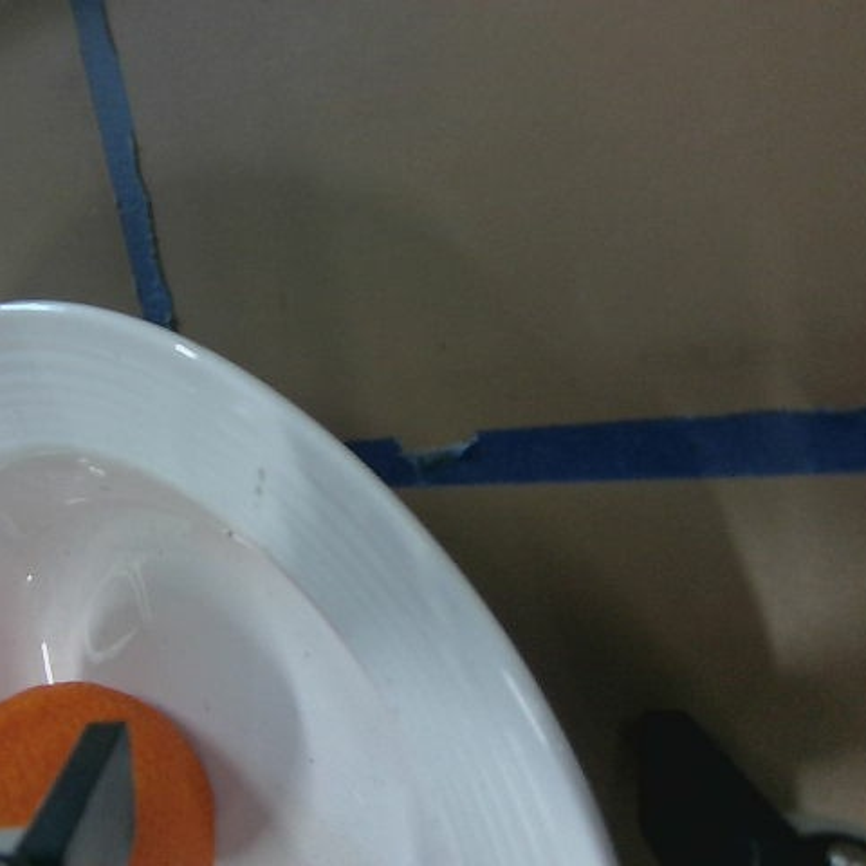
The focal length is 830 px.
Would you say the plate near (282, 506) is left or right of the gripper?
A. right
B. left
B.
